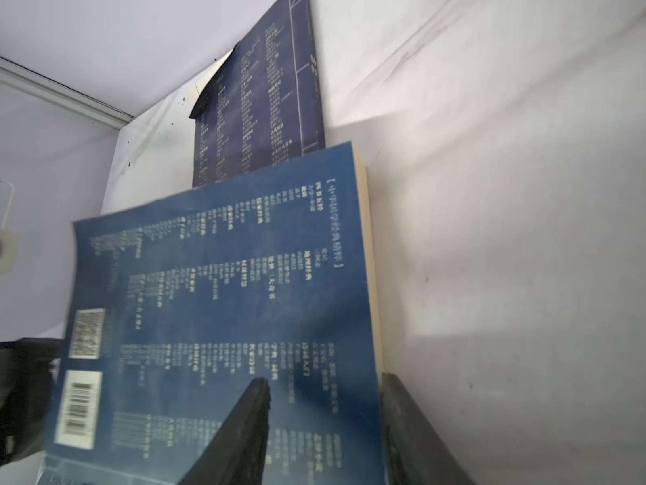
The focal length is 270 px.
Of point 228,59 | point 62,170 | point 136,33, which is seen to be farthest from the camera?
point 62,170

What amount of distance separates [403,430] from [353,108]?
0.417 feet

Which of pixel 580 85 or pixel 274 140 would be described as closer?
pixel 580 85

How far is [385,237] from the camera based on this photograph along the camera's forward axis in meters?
0.11

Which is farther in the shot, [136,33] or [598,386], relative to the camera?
[136,33]

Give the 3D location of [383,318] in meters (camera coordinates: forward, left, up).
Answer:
(0.108, -0.024, -0.028)

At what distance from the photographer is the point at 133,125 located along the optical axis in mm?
459

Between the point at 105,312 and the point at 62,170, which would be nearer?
the point at 105,312

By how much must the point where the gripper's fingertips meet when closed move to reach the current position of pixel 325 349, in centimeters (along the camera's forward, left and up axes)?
(0.5, -0.3, 1.2)

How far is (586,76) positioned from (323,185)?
0.285 ft

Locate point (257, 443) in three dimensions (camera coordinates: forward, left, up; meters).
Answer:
(0.085, 0.020, -0.057)

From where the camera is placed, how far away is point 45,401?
176 millimetres

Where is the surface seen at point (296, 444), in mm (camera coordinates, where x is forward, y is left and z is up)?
(98, 9, -67)

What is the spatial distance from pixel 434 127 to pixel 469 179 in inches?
1.00

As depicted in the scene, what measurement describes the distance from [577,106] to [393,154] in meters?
0.06

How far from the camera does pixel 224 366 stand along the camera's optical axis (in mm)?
116

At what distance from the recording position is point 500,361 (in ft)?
0.27

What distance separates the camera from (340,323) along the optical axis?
100mm

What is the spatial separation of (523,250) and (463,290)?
0.02 meters

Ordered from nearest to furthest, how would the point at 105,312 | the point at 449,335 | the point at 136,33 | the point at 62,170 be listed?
the point at 449,335 < the point at 105,312 < the point at 136,33 < the point at 62,170

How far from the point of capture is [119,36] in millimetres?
319

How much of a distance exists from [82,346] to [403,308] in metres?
0.18

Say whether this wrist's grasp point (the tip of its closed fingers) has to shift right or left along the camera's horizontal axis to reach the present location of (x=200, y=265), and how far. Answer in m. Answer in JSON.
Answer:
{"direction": "left", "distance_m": 0.058}

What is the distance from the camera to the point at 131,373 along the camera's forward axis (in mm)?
137

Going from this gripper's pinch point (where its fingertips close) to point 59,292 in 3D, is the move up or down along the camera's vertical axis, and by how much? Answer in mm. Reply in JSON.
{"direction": "down", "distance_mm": 42}

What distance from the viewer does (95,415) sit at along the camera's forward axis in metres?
0.14

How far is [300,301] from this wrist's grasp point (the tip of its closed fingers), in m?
0.03
